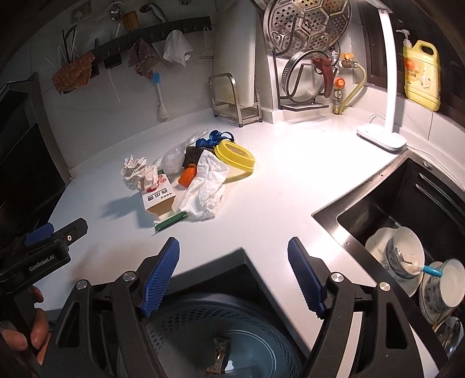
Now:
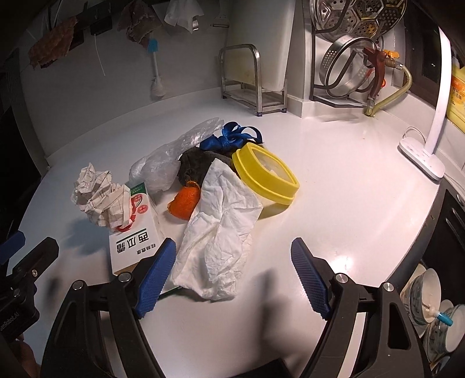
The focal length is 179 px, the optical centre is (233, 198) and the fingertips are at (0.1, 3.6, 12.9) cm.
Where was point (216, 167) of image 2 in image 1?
[204, 153]
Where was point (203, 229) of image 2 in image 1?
[198, 183]
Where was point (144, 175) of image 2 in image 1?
[163, 163]
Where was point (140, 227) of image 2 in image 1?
[162, 188]
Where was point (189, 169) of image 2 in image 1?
[190, 159]
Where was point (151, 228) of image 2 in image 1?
[169, 187]
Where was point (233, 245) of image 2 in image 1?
[212, 186]
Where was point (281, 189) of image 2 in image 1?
[243, 162]
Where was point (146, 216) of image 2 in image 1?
[165, 183]
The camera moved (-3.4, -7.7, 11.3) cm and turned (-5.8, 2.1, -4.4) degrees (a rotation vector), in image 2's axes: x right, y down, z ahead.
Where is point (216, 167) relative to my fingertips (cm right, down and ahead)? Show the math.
Same point in image 1: (204, 153)
Lens distortion: small
Corrected for the turn = (204, 153) rotated by (5.8, -2.1, 4.4) degrees = (201, 130)
Parallax in y = 130 - 167 = -37 px
Pixels from centre = 130 - 198 = -68 px
Depth = (focal length * move down - pixels from centre * move ahead) / parallax = (179 * (-7.7) - (-68) * 11.3) / (-37) = (-1378.3 - (-768.4)) / (-37) = -609.9 / (-37) = 16.5 cm
Right of the camera = (x - centre x) * depth / focal length = (216 - 233) * 16.5 / 179 = -1.6 cm
Down from the camera = (y - centre y) * depth / focal length = (167 - 198) * 16.5 / 179 = -2.9 cm
Offset = (right, down, depth) - fingertips = (-1.6, -2.9, 16.5) - (0.1, 3.6, 12.9) = (-1.7, -6.5, 3.6) cm
Would closing now pinch that exact spot? no
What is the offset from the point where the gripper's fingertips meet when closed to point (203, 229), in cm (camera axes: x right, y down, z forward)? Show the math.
Same point in image 1: (198, 183)
Lens distortion: small
Corrected for the turn = (198, 183) rotated by (5.8, -2.1, 4.4) degrees = (193, 161)
Parallax in y = 161 - 229 = -68 px
Pixels from centre = 161 - 198 = -37 px
Depth = (focal length * move down - pixels from centre * move ahead) / parallax = (179 * (-7.7) - (-37) * 11.3) / (-68) = (-1378.3 - (-418.1)) / (-68) = -960.2 / (-68) = 14.1 cm
Right of the camera = (x - centre x) * depth / focal length = (203 - 233) * 14.1 / 179 = -2.4 cm
Down from the camera = (y - centre y) * depth / focal length = (229 - 198) * 14.1 / 179 = 2.4 cm
Offset = (right, down, depth) - fingertips = (-2.4, 2.4, 14.1) - (0.1, 3.6, 12.9) = (-2.5, -1.2, 1.2) cm
Would closing now pinch that exact spot? maybe
